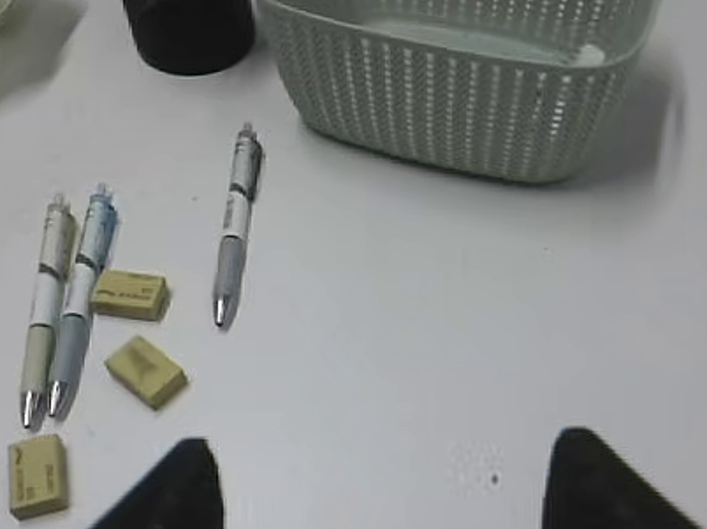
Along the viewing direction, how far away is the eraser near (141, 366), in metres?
About 0.39 metres from the camera.
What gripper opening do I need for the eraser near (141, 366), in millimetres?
About 21 millimetres across.
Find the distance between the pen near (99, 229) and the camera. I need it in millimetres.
It's roughly 445 millimetres from the lens.
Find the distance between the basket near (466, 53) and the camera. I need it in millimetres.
Estimated at 399 millimetres.
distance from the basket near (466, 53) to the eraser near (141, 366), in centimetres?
Roughly 21 centimetres in a straight line.
